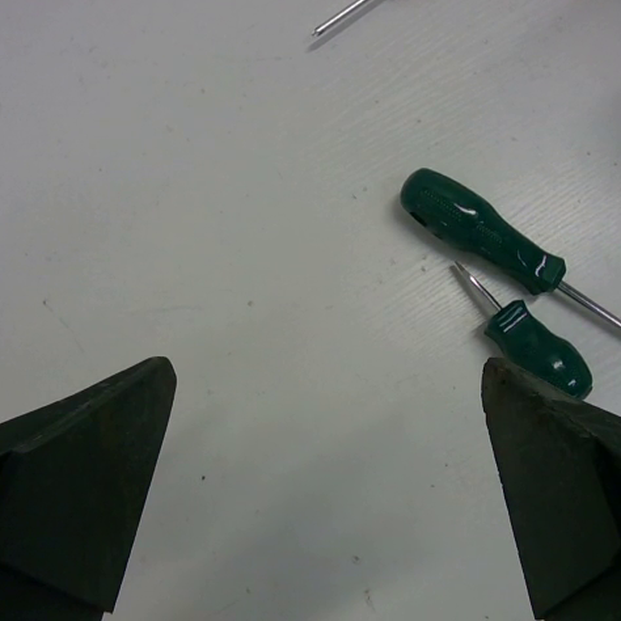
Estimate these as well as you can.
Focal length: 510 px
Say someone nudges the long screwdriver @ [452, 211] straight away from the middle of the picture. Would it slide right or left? right
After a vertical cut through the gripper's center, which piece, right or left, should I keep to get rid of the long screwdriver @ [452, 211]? left
